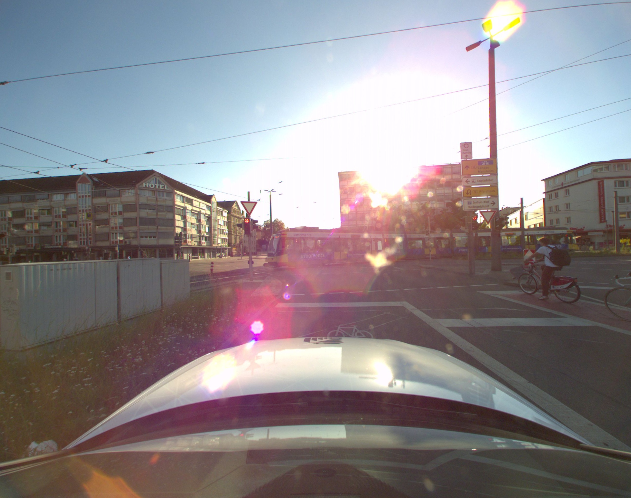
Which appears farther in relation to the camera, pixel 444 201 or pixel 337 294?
pixel 444 201

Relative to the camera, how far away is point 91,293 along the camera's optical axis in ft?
12.3

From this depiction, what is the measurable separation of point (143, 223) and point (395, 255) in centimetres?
5186

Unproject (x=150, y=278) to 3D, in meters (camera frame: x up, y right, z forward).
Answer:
(-0.61, -3.41, 4.76)

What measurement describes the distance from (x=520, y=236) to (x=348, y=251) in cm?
2247

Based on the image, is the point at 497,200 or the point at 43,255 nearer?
the point at 497,200

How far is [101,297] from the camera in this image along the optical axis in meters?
3.71

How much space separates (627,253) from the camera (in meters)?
22.0

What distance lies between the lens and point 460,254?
84.2 feet

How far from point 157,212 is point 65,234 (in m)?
20.3

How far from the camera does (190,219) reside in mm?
60537

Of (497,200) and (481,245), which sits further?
(481,245)

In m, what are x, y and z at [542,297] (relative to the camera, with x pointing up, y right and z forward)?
(-1.41, 6.31, 6.70)

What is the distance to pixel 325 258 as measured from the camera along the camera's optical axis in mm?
20648

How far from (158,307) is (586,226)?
219ft

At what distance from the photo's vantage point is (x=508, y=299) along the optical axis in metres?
6.61

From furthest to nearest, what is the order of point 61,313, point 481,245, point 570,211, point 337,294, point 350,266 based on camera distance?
point 570,211 > point 481,245 > point 350,266 > point 337,294 > point 61,313

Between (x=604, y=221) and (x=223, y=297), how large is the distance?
212 ft

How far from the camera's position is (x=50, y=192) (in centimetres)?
5146

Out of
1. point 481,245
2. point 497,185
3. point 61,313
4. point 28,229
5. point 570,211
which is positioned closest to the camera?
point 61,313

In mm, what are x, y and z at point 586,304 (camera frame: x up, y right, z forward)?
(-1431, 6841, 6053)

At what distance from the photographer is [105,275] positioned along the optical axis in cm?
395

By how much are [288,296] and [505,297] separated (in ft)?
21.6
